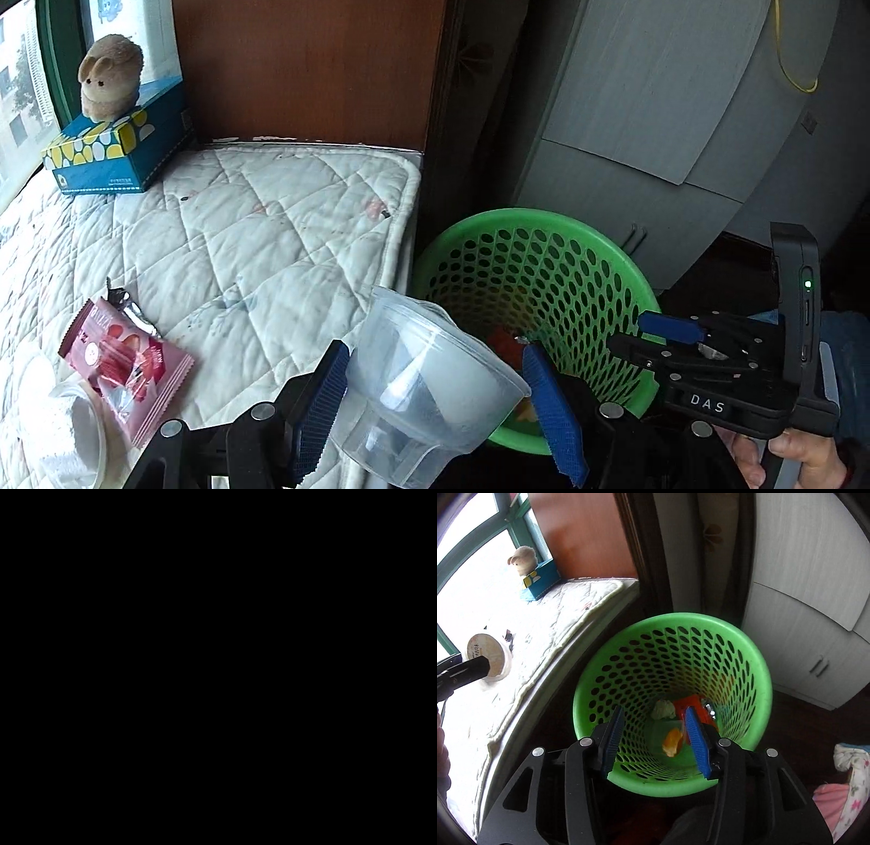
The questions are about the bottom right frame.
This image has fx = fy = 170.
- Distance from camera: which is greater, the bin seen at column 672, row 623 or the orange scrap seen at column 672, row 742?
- The orange scrap.
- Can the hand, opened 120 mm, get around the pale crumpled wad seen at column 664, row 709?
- Yes.
